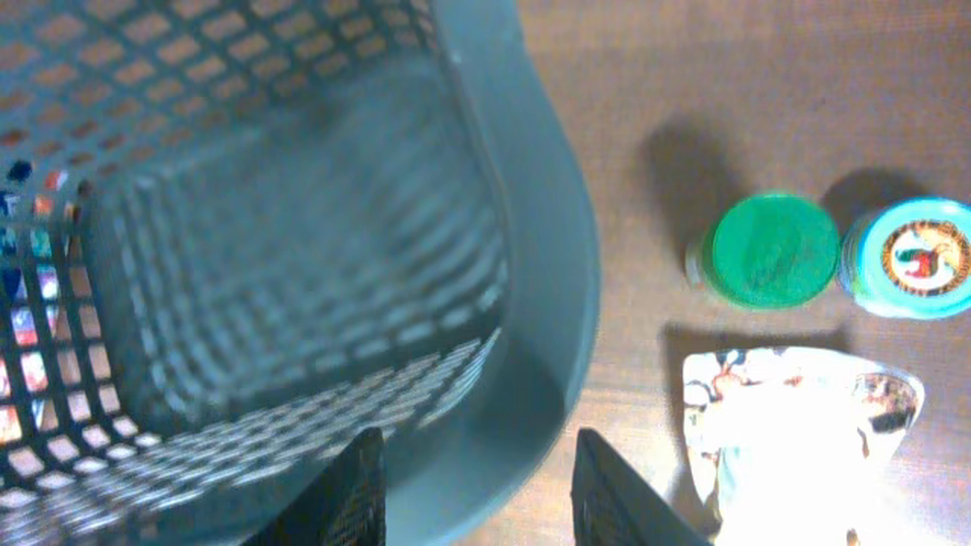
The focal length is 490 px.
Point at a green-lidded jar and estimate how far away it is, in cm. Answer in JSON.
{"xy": [763, 257], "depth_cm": 27.4}
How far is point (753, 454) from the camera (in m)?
0.329
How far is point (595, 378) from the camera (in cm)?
37.0
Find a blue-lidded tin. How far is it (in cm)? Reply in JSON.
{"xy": [905, 267], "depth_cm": 30.4}
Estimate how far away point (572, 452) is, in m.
0.371
